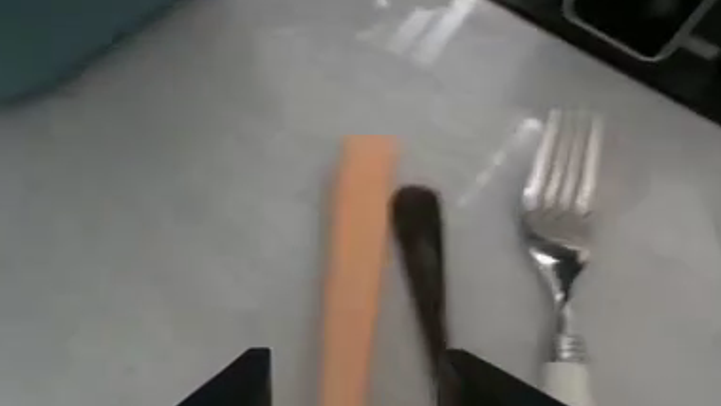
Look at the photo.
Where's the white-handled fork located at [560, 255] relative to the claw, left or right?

right

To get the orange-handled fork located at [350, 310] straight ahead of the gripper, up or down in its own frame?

down

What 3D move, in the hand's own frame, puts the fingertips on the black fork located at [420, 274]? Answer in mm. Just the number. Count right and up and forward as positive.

[36, -28, 128]

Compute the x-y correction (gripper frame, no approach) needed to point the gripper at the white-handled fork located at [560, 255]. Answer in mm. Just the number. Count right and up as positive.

[94, -23]

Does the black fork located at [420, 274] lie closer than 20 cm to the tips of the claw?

Yes.

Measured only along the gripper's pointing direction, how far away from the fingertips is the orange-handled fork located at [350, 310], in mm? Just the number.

111

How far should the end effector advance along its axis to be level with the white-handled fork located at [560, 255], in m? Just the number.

0.138

